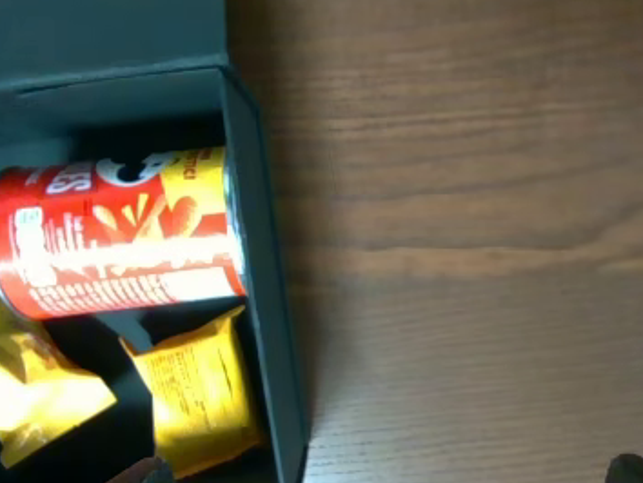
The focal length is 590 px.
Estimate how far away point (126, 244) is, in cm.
23.3
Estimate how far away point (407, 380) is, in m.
0.316
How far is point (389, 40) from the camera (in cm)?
30.0
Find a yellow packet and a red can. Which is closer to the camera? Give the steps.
Yellow packet: pixel (33, 396), depth: about 26.6 cm
Red can: pixel (106, 233), depth: about 23.2 cm
Depths: 23.2 < 26.6
Closer to the camera: red can
